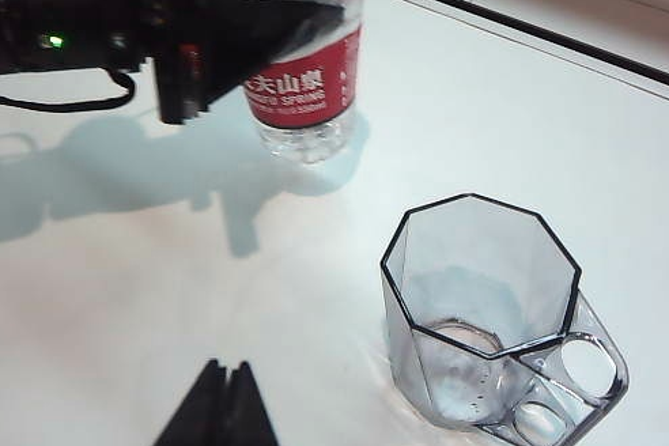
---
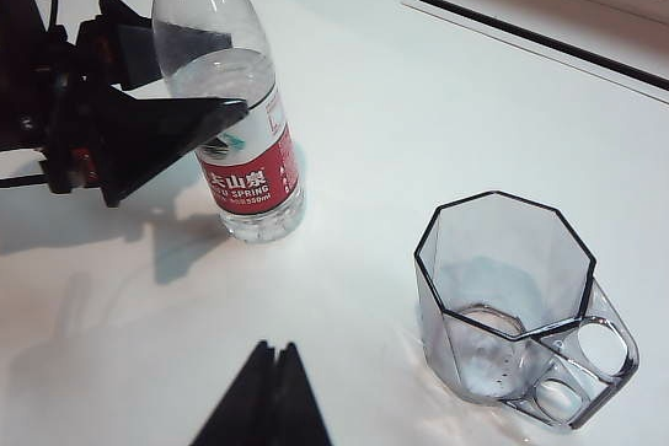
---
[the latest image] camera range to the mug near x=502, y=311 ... 0.354 m
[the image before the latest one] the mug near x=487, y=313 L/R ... Right
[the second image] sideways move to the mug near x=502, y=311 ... Right: 0.113 m
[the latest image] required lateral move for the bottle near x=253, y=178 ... Left
